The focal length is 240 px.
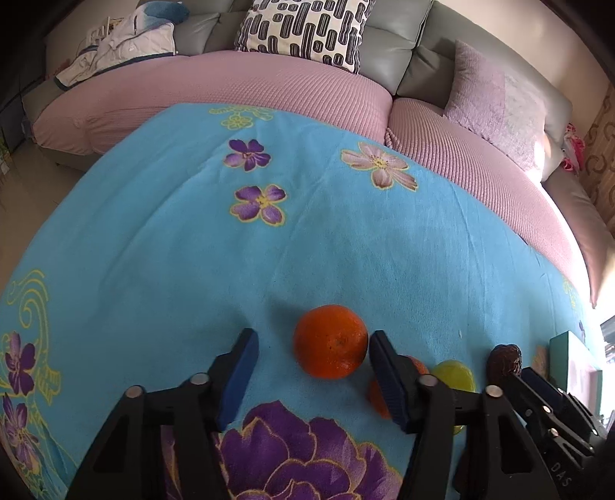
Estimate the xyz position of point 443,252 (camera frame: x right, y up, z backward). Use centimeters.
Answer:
(11.8, 1.6, -18.7)

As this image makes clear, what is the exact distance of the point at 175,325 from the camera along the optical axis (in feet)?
0.368

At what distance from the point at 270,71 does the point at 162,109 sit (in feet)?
0.760

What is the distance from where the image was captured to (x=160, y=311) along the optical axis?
0.113 m

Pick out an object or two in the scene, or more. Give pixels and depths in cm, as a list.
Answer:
- pink-covered sofa [231, 89]: 30.0 cm
- orange [331, 340]: 10.7 cm
- green-yellow fruit [454, 375]: 11.0 cm

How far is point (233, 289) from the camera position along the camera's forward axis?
13.1 cm

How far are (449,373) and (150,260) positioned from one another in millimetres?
197

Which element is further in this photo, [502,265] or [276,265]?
[502,265]

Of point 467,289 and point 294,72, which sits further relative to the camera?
point 294,72

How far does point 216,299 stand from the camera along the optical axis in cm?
12.6

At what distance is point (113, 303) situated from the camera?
4.14 inches

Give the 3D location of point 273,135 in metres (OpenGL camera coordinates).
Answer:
(-0.039, 0.140, -0.211)

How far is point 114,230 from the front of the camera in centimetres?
12.5

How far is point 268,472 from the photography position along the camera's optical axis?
85mm

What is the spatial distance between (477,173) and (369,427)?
41.9cm

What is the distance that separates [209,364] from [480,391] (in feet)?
0.628

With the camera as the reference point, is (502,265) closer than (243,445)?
No

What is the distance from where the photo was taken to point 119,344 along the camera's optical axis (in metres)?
0.096
